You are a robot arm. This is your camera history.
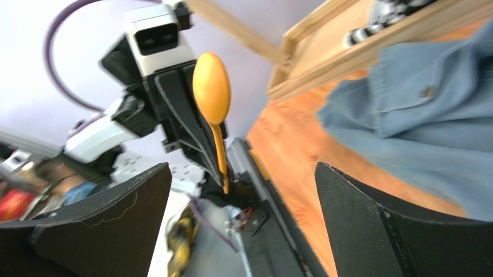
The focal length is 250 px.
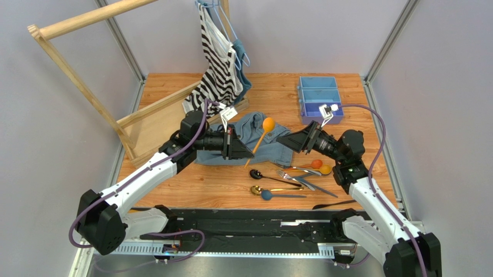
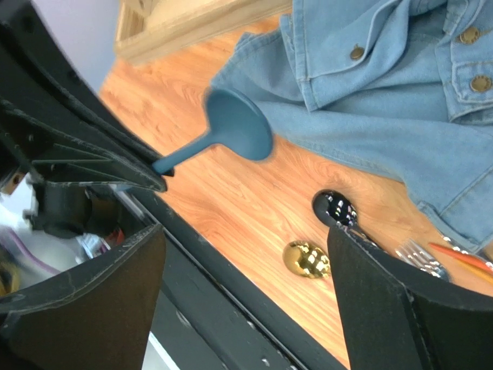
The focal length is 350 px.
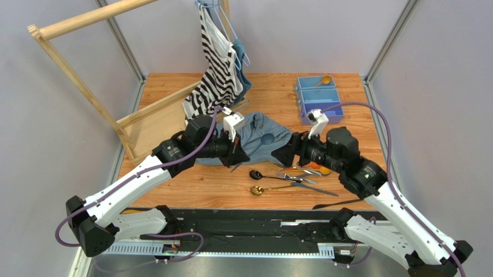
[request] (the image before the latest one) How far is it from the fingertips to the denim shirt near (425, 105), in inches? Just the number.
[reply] 12.2
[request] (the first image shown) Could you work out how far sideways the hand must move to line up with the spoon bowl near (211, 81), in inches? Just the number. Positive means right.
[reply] -0.7
